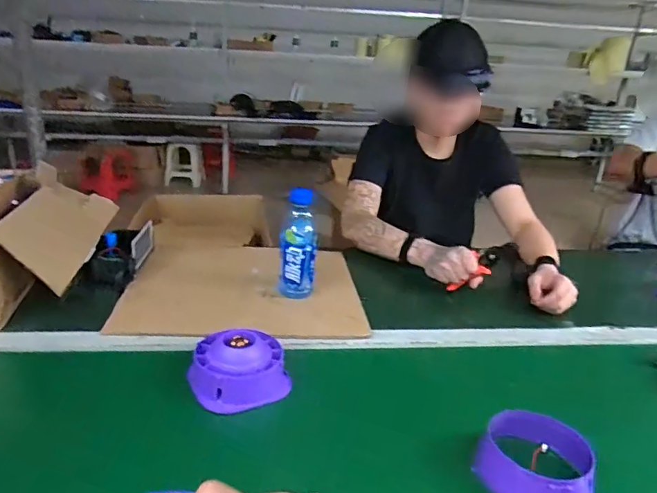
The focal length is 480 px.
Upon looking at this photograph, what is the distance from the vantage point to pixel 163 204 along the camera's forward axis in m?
1.622

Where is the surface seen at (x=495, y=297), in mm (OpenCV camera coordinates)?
(358, 110, 1069)

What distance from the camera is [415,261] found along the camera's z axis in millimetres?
1038

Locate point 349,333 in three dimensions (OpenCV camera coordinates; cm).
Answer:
(3.5, 15.1, 84.2)

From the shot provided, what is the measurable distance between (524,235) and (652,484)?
570mm

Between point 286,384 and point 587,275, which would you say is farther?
point 587,275

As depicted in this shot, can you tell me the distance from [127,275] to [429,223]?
91.1cm

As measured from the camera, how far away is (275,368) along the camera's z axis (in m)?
0.684

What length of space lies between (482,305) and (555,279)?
15.7 centimetres

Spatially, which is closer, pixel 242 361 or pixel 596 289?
pixel 242 361

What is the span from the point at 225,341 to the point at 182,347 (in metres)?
0.174

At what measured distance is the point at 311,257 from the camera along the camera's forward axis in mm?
916

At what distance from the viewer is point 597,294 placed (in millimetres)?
1279

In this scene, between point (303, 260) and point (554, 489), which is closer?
point (554, 489)

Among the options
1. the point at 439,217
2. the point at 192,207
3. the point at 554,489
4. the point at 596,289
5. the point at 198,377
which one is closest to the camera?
the point at 554,489

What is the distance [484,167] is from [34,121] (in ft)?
6.607

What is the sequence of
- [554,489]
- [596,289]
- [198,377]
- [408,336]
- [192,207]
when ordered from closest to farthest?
[554,489], [198,377], [408,336], [596,289], [192,207]

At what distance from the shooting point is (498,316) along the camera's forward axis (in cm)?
106.0

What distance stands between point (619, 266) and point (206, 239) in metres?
1.285

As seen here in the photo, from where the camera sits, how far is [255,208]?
184.5 centimetres

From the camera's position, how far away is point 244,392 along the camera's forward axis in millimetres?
660

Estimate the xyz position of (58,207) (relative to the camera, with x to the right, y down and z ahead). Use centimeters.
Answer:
(-51.8, -7.5, 89.7)

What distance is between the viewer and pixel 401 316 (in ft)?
3.714
